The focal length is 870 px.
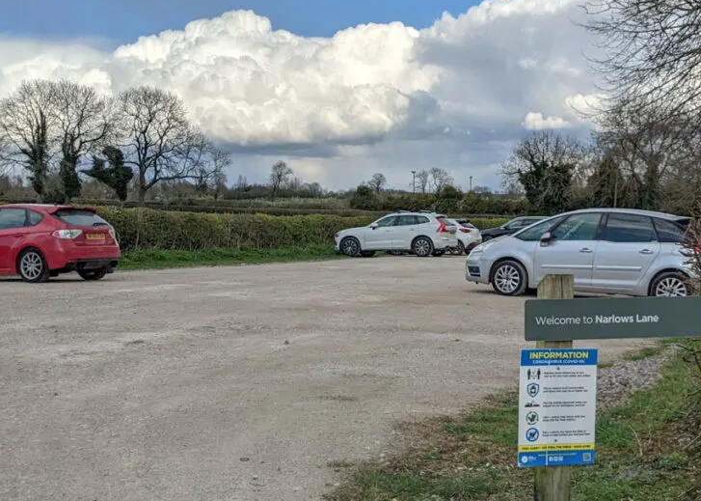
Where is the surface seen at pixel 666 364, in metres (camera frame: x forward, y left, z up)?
(8.84, -3.19, -1.15)

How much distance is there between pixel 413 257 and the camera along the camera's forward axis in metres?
30.6

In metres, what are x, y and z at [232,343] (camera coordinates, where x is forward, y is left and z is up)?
(9.90, 1.35, -1.06)

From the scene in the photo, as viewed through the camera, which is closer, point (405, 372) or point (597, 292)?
point (405, 372)

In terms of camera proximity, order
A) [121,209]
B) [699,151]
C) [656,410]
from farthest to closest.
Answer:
[121,209], [699,151], [656,410]

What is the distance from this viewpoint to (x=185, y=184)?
7895cm

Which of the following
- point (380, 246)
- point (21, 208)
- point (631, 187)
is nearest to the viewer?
point (21, 208)

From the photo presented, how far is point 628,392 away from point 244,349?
407 centimetres

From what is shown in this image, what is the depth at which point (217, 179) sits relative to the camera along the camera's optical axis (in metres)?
77.0

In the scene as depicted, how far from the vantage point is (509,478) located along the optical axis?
17.0 ft

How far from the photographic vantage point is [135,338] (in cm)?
1003

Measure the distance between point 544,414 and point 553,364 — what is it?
9.0 inches

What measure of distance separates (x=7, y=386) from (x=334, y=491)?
3764mm

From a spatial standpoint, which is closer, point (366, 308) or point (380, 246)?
point (366, 308)

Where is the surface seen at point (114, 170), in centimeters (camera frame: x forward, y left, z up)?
(7329, 2016, 683)

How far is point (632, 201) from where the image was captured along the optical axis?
56271 millimetres

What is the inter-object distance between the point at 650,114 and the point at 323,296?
9180 mm

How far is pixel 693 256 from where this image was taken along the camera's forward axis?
547 centimetres

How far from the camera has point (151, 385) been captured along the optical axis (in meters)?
7.60

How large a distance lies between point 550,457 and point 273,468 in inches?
80.9

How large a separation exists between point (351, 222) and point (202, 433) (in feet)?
100

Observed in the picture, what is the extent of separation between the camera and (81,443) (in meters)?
5.79

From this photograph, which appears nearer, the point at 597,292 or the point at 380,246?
the point at 597,292
